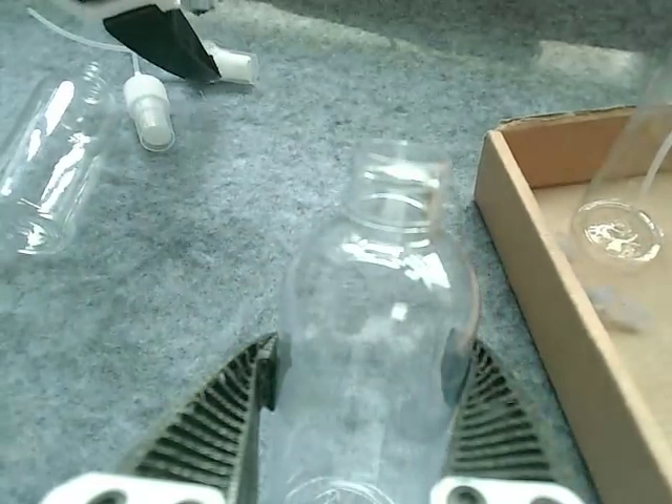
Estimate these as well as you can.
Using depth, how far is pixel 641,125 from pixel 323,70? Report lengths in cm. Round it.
Approximately 18 cm.
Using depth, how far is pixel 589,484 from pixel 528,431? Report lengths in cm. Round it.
Approximately 9 cm.
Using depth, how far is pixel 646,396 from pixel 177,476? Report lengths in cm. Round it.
Approximately 17 cm.
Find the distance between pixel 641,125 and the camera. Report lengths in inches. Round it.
Approximately 8 in.
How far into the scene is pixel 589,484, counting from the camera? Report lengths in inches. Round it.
Approximately 6 in.
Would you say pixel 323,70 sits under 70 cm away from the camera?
Yes.
